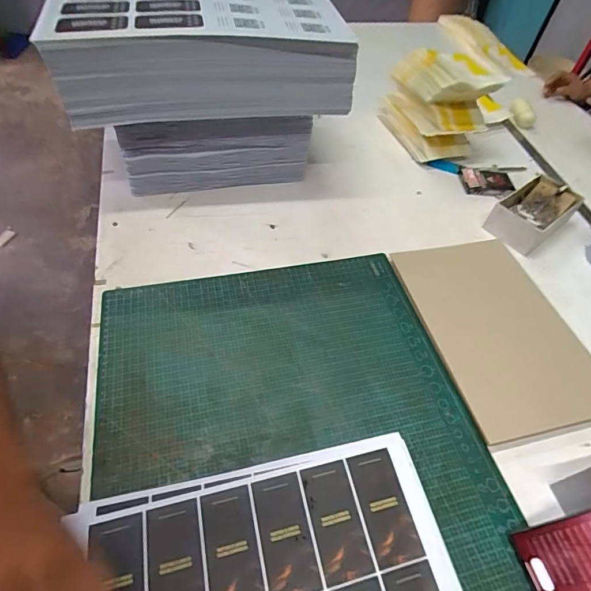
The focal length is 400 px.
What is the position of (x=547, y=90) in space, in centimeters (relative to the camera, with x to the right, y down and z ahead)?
(66.9, -54.7, 104.7)

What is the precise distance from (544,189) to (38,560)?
879mm

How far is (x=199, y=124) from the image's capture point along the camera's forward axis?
0.62m

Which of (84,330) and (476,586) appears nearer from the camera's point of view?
(476,586)

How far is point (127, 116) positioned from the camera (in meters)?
0.55

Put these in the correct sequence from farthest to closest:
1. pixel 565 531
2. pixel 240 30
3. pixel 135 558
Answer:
pixel 240 30, pixel 565 531, pixel 135 558

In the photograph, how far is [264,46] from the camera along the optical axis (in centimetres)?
53.3

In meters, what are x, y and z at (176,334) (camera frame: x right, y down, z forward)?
(-0.162, 0.051, 0.556)

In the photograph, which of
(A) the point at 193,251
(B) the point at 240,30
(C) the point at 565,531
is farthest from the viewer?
(A) the point at 193,251

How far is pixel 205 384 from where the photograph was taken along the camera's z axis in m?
0.52

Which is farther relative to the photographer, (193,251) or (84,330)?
(84,330)

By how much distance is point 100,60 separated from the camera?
0.49 meters

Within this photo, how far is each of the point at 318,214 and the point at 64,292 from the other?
112.6 cm

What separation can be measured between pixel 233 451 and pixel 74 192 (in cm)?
183.1

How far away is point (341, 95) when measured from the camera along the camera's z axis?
24.11 inches

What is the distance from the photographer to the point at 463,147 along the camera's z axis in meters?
0.84

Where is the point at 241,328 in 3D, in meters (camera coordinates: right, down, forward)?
(-0.076, 0.045, 0.572)

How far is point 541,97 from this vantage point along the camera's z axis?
3.481 ft

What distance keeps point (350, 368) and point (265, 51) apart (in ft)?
1.48

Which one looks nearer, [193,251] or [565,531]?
[565,531]

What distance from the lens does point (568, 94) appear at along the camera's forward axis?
1.05 metres

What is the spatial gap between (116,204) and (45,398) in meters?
0.81

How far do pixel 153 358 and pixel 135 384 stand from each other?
0.124 feet
